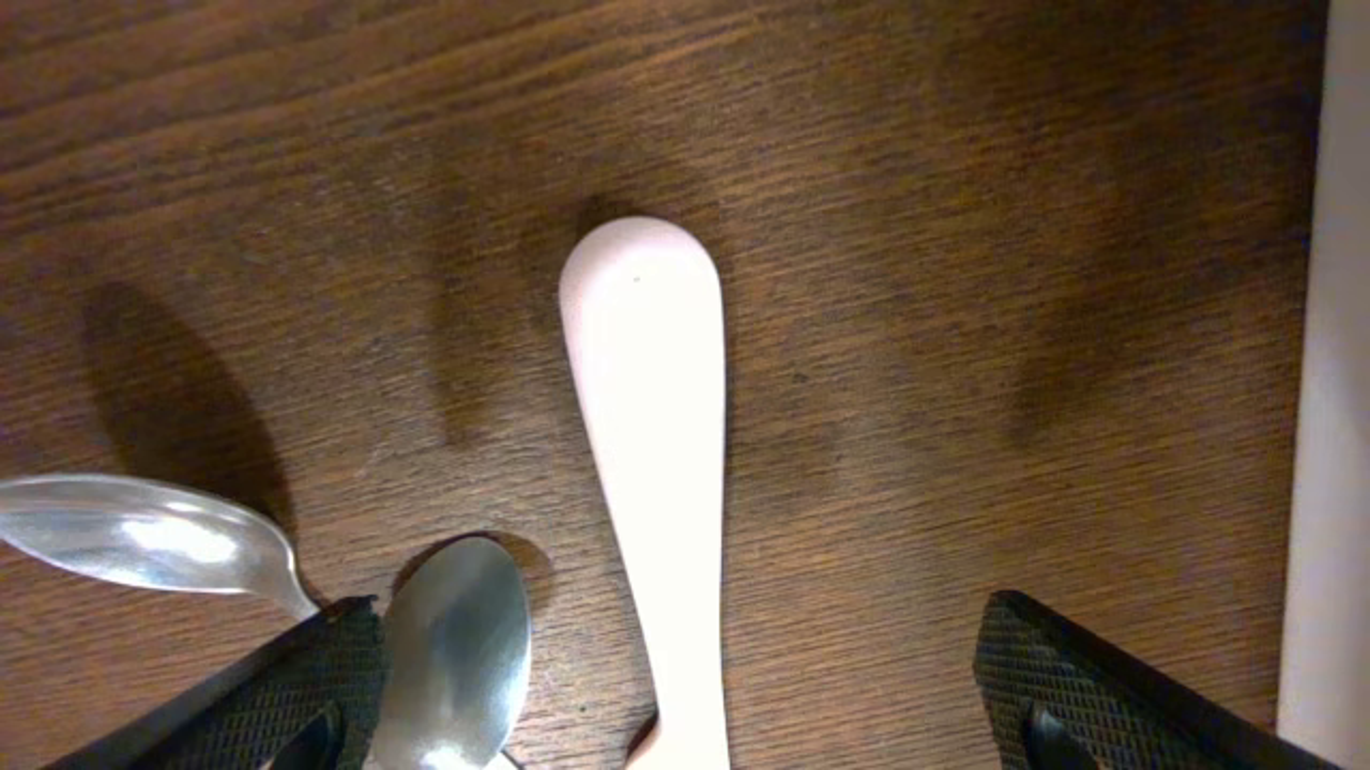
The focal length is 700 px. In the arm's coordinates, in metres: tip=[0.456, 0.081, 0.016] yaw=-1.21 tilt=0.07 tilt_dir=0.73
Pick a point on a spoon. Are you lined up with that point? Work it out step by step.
Spoon: at (140, 533)
Spot straight below the gripper: (684, 547)
Gap right in the image ≈ -0.081 m
Gap up in the image ≈ 0.007 m
Image right, in the arm's axes = (cos(yaw), sin(yaw)) = (cos(-1.21), sin(-1.21)) = (0.353, -0.936)
Image up, in the arm's axes = (-sin(yaw), cos(yaw)) = (0.936, 0.353)
Move = gap right · image right + gap up · image up = -0.081 · (0.353, -0.936) + 0.007 · (0.936, 0.353) = (-0.022, 0.078) m
Goal = tip + move = (0.456, 0.081) + (-0.022, 0.078) = (0.434, 0.159) m
Length of the move = √((-0.022)² + 0.078²) = 0.081 m
Lined up (within 0.02 m)? 0.081 ≥ 0.02, so no
